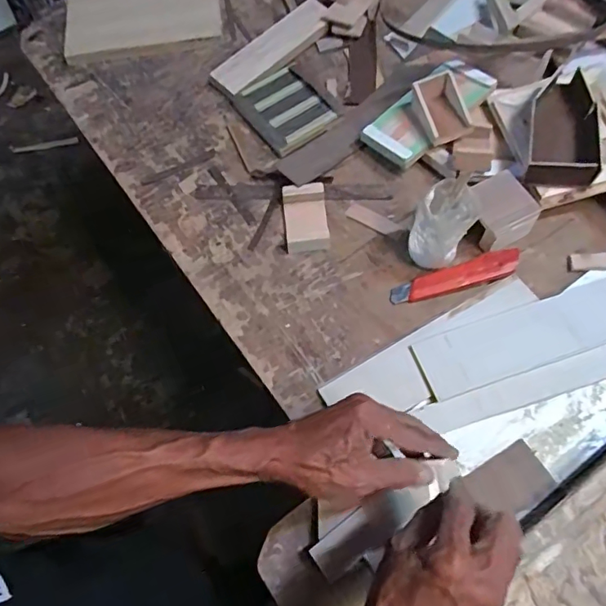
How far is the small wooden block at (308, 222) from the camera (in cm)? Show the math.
Opposite edges: (301, 186), (309, 251)
True size parallel to the image plane ≈ 8.1 cm
Size in pixels = sqrt((309 - 301)^2 + (251 - 186)^2) = 65 px
Focal length ≈ 510 px
Distance = focal length * true size / size in pixels = 510 * 8.1 / 65 = 63.6 cm
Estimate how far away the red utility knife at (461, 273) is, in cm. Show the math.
Opposite edges: (390, 295), (518, 258)
True size parallel to the image plane ≈ 15.3 cm
Size in pixels = sqrt((518 - 390)^2 + (295 - 258)^2) = 133 px
Distance = focal length * true size / size in pixels = 510 * 15.3 / 133 = 58.7 cm
